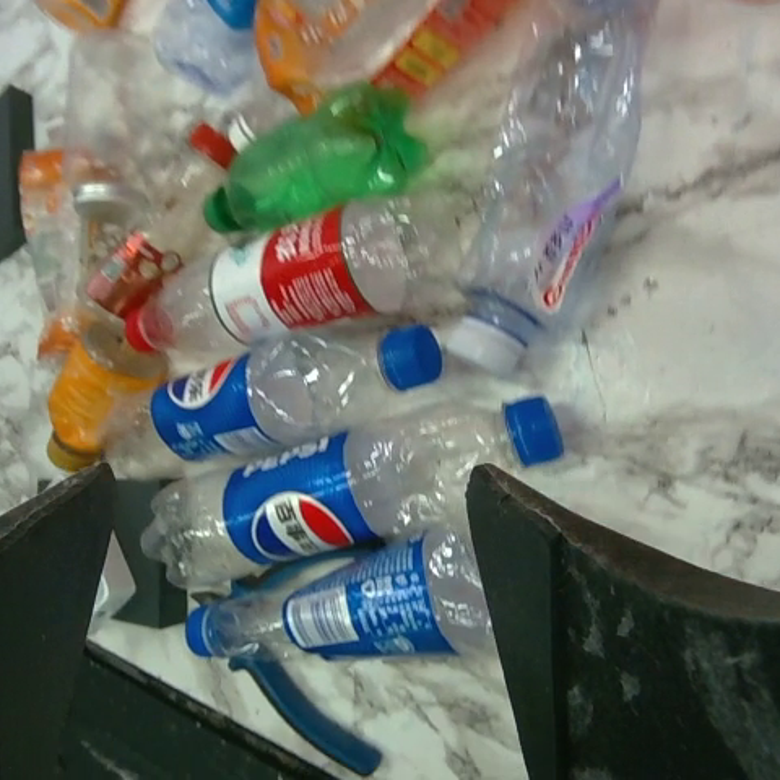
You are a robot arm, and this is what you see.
<question>To open up space between the gripper and the green cap located at (220,218), which way should the gripper move sideways?</question>
<answer>right</answer>
<question>would sliding the gripper to the right take it further from the bottle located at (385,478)? (Y/N)</question>
<answer>N</answer>
<question>vertically in the picture, does the green cap located at (220,218) go down or up to reach the bottle?</question>
<answer>down</answer>
